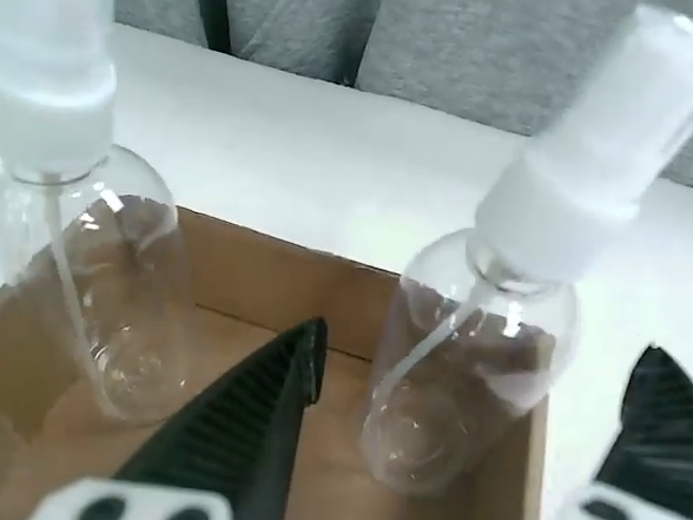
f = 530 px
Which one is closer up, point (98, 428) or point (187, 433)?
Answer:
It looks like point (187, 433) is nearer.
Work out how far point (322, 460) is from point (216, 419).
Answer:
Somewhere around 12.9cm.
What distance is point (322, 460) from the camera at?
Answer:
Estimated at 21.4cm.
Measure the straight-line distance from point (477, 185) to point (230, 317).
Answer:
Approximately 18.2cm.
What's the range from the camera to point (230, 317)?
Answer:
Depth: 25.3cm.
